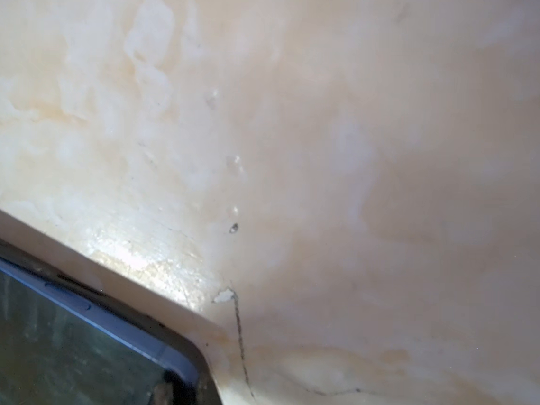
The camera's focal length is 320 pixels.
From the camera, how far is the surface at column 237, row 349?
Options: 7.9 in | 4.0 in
4.0 in
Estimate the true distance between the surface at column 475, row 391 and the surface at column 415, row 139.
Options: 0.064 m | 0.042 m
0.064 m
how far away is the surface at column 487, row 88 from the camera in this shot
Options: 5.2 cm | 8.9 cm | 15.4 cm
8.9 cm
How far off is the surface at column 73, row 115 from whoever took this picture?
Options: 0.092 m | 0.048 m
0.092 m
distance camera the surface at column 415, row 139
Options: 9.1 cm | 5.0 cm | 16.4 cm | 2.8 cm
9.1 cm
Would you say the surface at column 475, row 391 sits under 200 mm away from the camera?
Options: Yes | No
Yes
